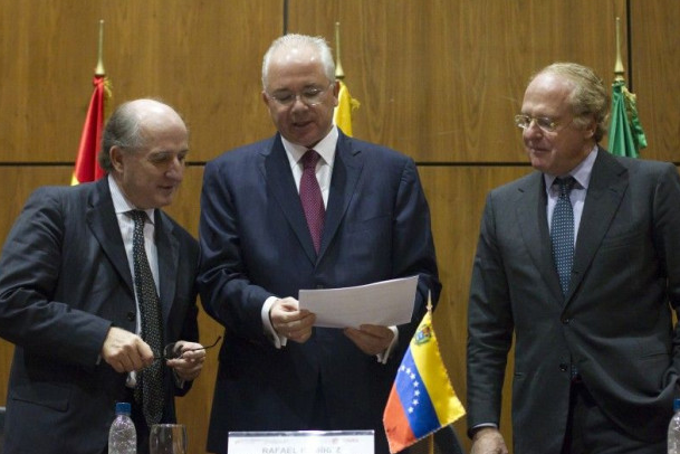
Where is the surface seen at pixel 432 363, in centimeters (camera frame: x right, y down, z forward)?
(21, 31, 460)

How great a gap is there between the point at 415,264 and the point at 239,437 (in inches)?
64.6

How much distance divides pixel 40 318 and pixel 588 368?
1447 mm

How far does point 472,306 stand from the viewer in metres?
5.83

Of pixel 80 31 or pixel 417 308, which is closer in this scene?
pixel 417 308

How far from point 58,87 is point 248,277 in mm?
2562

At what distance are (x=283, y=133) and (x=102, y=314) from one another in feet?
2.73

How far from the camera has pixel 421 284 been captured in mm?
5619

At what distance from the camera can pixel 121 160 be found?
5948mm

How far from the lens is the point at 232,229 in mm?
5760

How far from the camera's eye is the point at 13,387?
5.44 meters

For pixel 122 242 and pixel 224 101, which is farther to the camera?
pixel 224 101

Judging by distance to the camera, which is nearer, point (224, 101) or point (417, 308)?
point (417, 308)

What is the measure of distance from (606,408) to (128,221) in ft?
5.01

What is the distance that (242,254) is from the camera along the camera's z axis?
575cm

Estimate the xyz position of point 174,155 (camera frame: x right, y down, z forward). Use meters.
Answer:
(-0.48, -0.21, 5.94)

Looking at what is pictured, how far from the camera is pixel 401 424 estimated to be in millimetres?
4557

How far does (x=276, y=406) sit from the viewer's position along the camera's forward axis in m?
5.50

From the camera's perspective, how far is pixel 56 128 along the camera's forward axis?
26.3ft

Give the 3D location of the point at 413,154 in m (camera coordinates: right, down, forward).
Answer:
(0.29, -0.28, 7.87)

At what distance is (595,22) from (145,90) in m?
1.80
